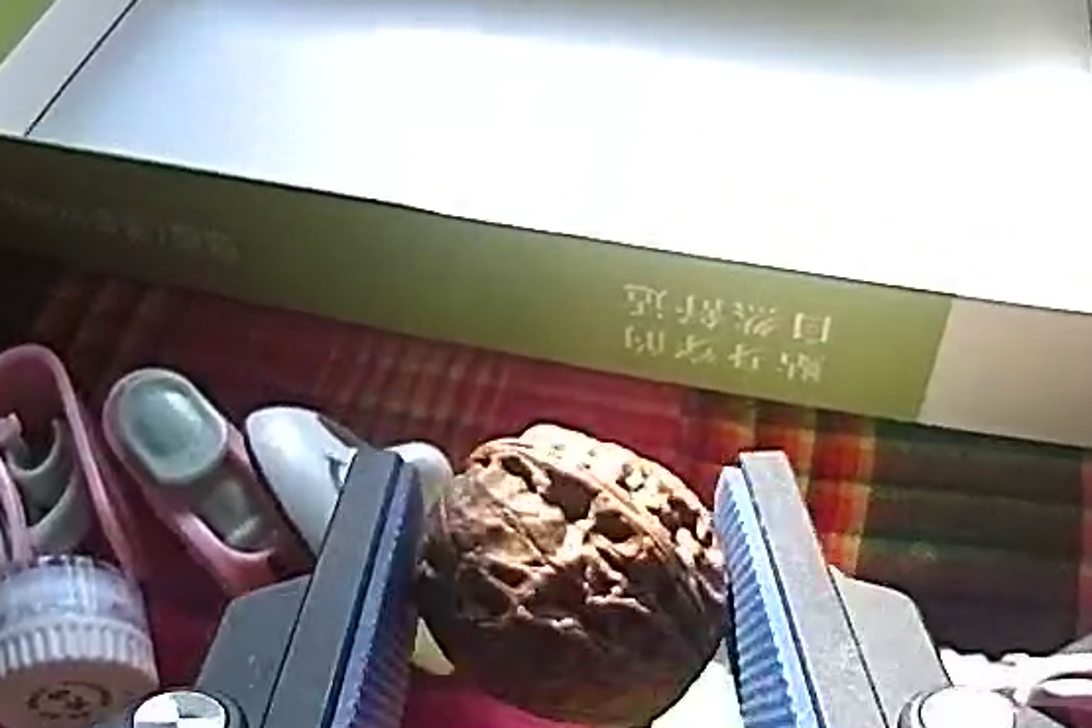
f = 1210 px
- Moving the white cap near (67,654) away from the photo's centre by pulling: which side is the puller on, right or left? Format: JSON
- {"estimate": "left"}
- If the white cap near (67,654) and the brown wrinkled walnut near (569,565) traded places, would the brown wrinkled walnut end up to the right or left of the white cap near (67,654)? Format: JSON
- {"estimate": "left"}
